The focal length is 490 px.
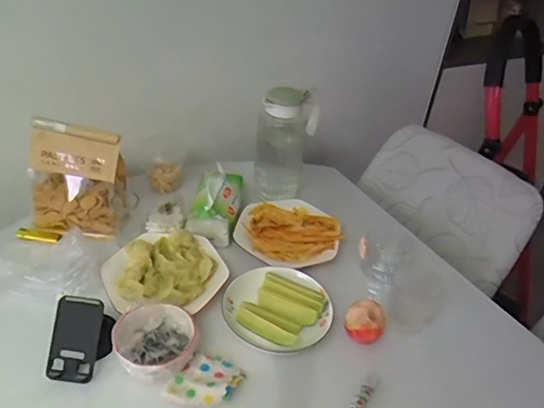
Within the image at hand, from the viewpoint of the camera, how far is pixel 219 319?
2.551ft

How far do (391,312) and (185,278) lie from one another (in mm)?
351

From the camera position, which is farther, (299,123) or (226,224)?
(299,123)

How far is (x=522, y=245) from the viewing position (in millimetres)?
979

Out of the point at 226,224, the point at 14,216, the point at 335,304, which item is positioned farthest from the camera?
the point at 14,216

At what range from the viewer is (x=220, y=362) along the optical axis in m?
0.74

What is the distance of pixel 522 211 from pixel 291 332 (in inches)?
21.49

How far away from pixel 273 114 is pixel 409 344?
0.51 metres

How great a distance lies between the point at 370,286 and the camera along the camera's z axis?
0.93 m

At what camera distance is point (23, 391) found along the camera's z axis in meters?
0.67

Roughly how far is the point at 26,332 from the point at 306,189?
0.64 m

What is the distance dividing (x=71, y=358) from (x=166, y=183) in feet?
1.58

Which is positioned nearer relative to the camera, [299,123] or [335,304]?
[335,304]

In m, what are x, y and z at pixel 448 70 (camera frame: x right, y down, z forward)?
(0.584, -0.441, 1.612)

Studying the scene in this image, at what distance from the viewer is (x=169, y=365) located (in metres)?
0.68

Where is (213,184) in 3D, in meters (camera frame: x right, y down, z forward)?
(-0.120, -0.041, 0.999)

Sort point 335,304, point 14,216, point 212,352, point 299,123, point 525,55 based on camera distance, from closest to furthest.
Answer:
point 212,352, point 335,304, point 299,123, point 14,216, point 525,55

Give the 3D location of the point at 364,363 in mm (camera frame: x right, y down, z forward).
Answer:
(153, 264, 805)

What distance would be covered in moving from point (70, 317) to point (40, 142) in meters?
0.36

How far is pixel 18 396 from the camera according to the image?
0.67 meters

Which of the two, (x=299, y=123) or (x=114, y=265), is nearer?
(x=114, y=265)

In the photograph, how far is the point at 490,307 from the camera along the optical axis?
2.844 ft

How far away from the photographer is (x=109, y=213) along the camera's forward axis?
0.94m
